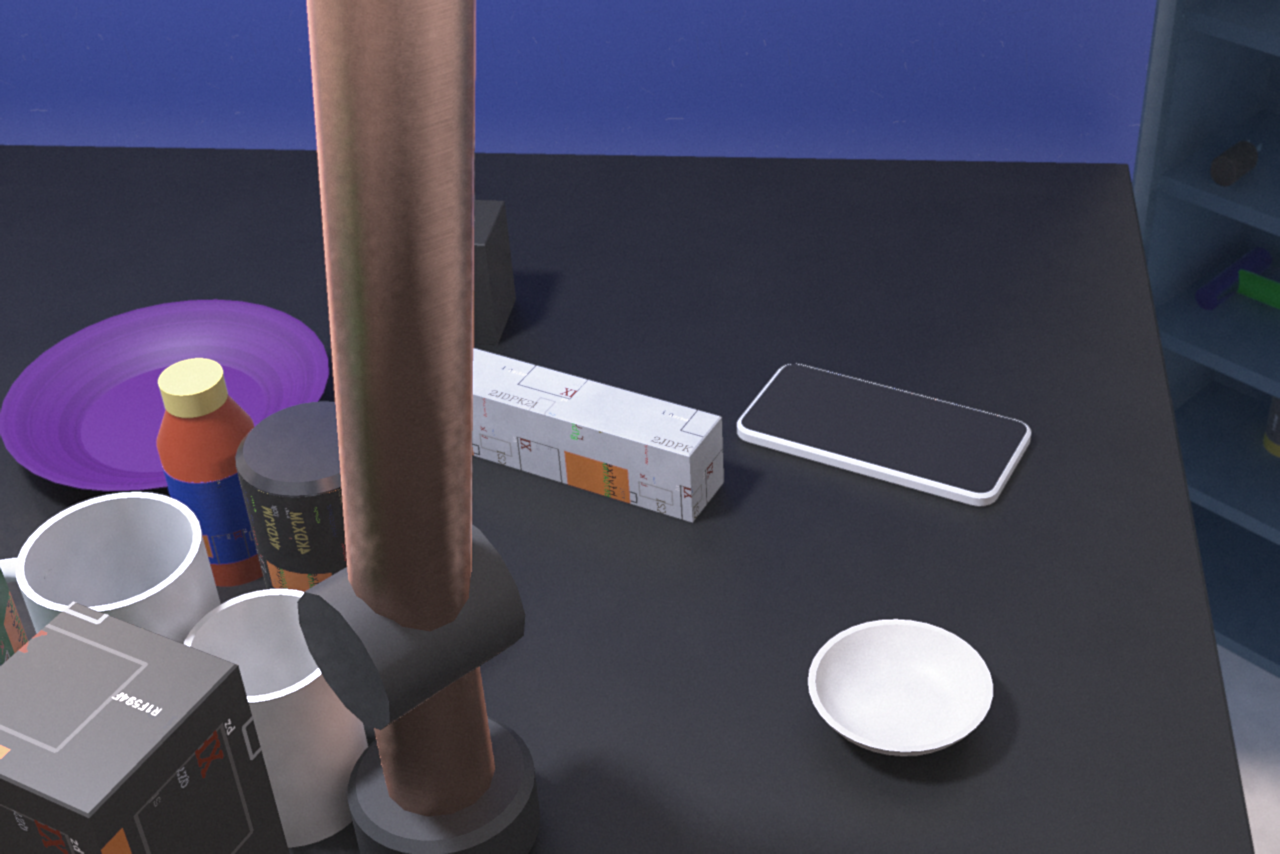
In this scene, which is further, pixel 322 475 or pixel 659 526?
pixel 659 526

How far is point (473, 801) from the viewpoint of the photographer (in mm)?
699

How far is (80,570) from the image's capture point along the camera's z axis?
0.754m

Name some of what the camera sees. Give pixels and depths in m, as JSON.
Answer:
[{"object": "bottle", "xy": [208, 464], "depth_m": 0.821}, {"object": "phone", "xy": [886, 433], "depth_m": 0.925}]

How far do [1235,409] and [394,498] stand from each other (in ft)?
5.287

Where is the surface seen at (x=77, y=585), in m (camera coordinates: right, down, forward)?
(-0.246, 0.069, 0.755)

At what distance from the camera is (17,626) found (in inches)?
24.66

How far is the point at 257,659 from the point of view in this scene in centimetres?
74.8

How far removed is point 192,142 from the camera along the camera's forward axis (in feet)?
4.262

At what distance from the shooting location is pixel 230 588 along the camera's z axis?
2.840ft

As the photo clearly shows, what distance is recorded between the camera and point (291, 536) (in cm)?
74.8

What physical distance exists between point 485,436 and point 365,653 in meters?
0.315

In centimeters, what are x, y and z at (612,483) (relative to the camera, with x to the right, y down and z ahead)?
(-1.4, 2.9, 89.9)

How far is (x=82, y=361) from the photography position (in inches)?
39.74

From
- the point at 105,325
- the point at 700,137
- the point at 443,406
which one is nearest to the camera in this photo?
the point at 443,406

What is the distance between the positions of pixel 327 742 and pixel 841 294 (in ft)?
1.553

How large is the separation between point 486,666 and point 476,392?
16.6 centimetres
